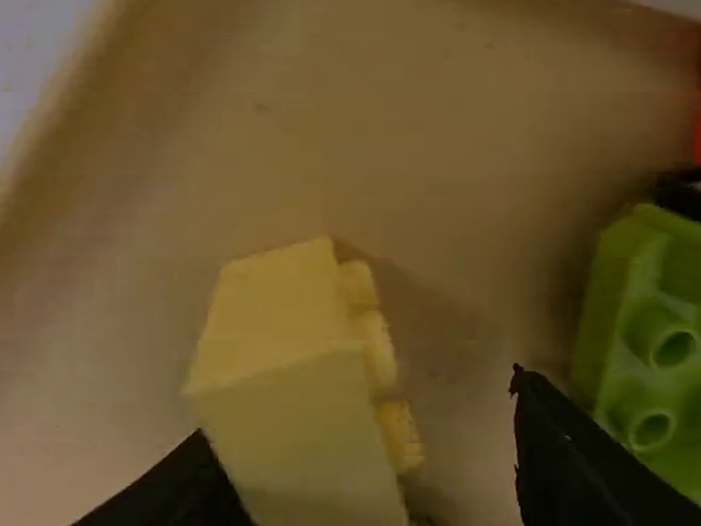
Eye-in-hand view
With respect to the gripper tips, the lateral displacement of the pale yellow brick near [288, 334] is 1.3 centimeters left.
